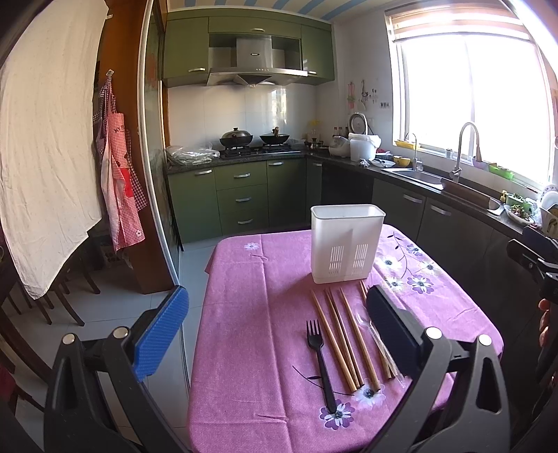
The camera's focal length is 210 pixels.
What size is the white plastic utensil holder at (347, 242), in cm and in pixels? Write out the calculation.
Actual size ≈ 16.6 cm
Edges: (348, 204), (348, 281)
Size in the image = 281 - 204 = 77 px
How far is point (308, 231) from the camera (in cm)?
67.2
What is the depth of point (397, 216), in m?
1.102
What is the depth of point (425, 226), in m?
0.917
